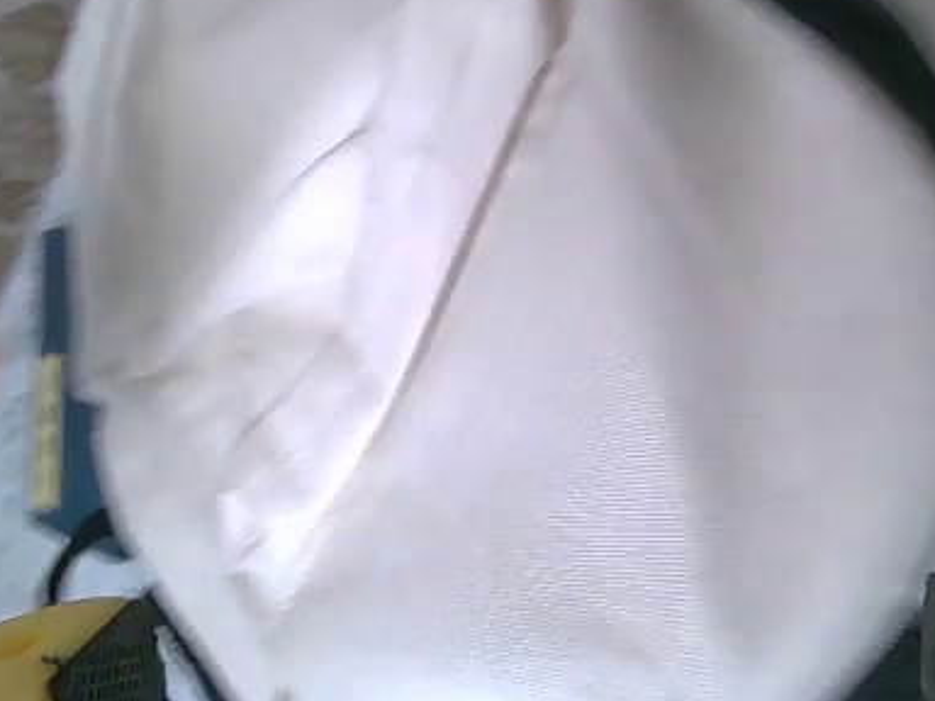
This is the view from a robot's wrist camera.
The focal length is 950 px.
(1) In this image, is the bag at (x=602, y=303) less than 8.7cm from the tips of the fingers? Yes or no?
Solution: no
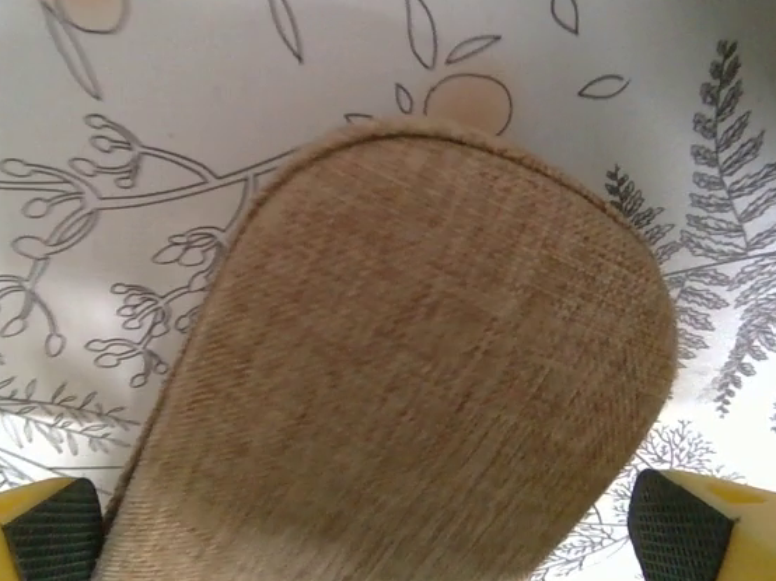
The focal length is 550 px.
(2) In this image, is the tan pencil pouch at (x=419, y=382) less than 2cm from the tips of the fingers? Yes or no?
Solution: no
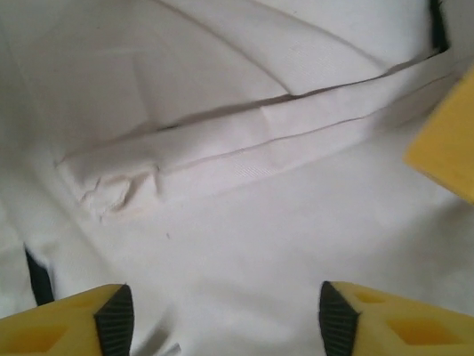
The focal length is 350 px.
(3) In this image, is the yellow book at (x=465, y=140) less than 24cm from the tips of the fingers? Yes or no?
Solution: yes
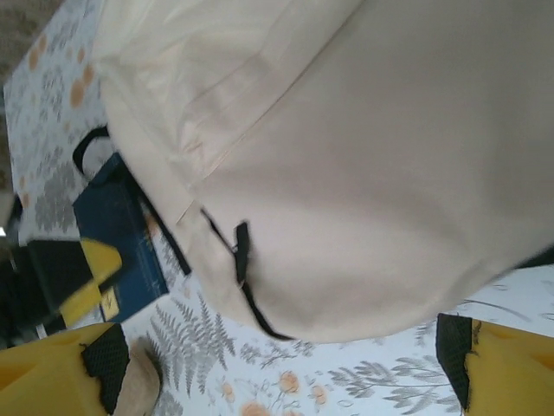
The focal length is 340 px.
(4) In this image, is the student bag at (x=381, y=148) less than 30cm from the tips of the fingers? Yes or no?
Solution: yes
